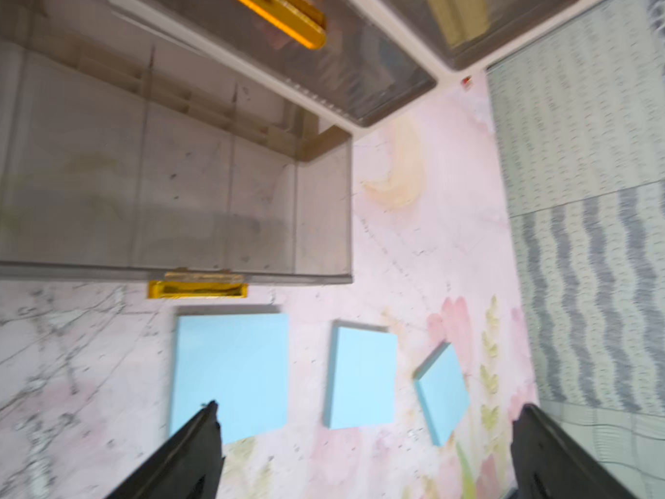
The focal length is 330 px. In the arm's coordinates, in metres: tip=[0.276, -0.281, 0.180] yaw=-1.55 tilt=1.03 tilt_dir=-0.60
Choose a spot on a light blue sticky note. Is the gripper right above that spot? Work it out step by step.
Light blue sticky note: pixel (230, 352)
Where the gripper would land: (191, 386)
Offset right in the picture ≈ 0.022 m
Offset up in the picture ≈ 0.019 m
Picture right, in the arm's axes = (cos(yaw), sin(yaw)) = (cos(-1.55), sin(-1.55)) = (0.021, -1.000)
Picture up, in the arm's axes = (-sin(yaw), cos(yaw)) = (1.000, 0.021)
Move = offset right × picture right + offset up × picture up = 0.022 × (0.021, -1.000) + 0.019 × (1.000, 0.021) = (0.019, -0.022) m
Goal = tip + move = (0.276, -0.281) + (0.019, -0.022) = (0.295, -0.303) m
Length of the move = √(0.019² + (-0.022)²) = 0.029 m
Lined up (within 0.02 m)? 0.029 ≥ 0.02, so no
